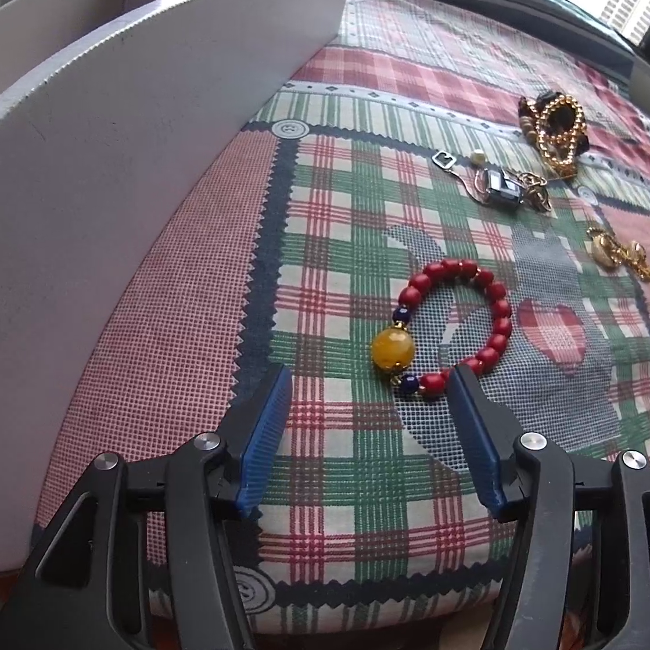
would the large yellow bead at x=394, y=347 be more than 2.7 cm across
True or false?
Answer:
false
